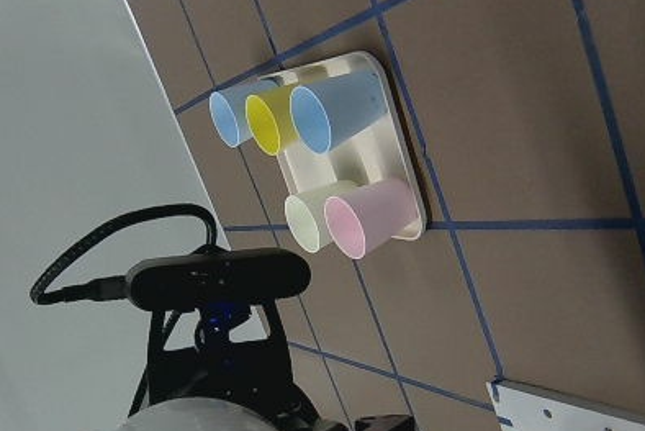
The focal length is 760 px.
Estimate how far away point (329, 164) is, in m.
0.98
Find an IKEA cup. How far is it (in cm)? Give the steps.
Pixel: (338, 107)
Edge pixels: (296, 124), (384, 98)
Apparent size = sqrt((384 - 296)^2 + (124 - 98)^2) = 92 px
True size: about 9.8 cm
Depth = focal length * true size / apparent size = 760 * 9.8 / 92 = 81.0 cm
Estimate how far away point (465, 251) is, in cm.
81.3
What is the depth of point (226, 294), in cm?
35.0
